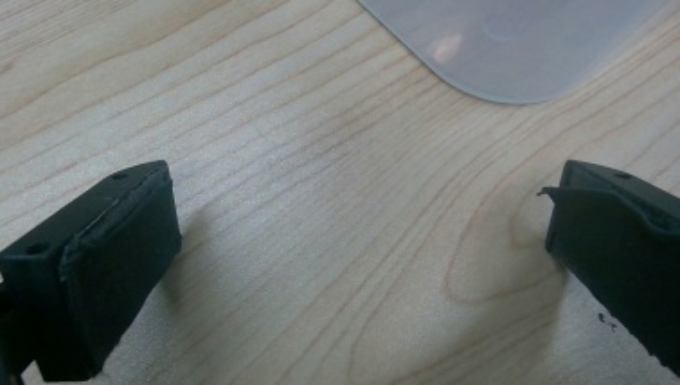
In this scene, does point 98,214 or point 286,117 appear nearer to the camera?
point 98,214

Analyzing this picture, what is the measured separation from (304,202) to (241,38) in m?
0.06

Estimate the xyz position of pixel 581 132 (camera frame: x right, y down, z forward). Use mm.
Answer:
(70, -18, 113)

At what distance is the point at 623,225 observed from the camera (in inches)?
2.75

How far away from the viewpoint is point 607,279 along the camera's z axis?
0.07 m

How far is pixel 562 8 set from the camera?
13.0 cm

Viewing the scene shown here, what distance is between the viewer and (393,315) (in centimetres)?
9.4

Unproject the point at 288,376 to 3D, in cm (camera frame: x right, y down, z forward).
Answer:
(-1.2, 4.2, 8.8)

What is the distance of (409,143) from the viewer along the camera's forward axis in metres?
0.11

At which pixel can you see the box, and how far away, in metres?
(511,35), 0.125 metres

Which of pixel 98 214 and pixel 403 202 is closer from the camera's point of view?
pixel 98 214

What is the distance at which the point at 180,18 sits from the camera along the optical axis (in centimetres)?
12.4

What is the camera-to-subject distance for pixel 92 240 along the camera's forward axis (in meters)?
0.06

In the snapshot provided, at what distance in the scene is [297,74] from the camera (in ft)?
0.39

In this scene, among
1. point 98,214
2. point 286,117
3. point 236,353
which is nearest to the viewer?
point 98,214

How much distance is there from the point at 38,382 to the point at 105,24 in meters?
0.10

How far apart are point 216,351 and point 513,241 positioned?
0.08 meters

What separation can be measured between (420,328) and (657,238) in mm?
50
